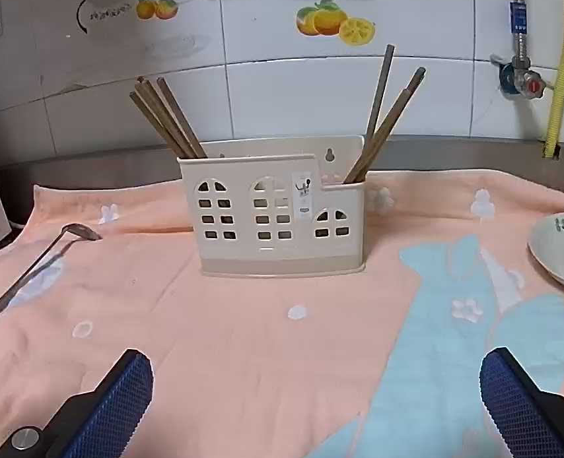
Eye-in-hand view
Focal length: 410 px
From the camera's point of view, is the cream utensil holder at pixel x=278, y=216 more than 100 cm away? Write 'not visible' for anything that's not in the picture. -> No
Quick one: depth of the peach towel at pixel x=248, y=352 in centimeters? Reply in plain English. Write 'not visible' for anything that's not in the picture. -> The depth of the peach towel at pixel x=248, y=352 is 36.1 cm.
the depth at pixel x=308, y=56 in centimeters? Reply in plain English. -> The camera depth at pixel x=308, y=56 is 49.9 cm.
